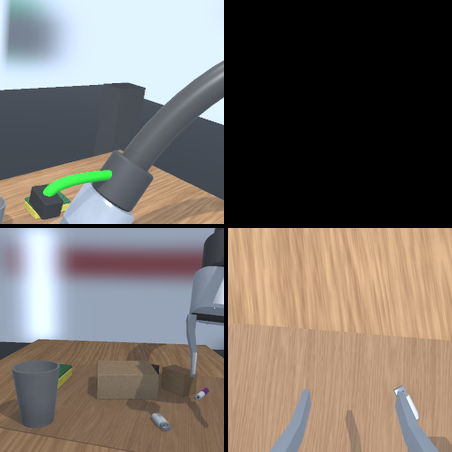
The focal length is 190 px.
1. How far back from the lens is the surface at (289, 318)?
22.4 cm.
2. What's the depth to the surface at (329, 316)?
22.6 cm.
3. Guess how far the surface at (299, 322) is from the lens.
22.4 cm.
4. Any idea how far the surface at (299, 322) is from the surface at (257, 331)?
4.7 cm.
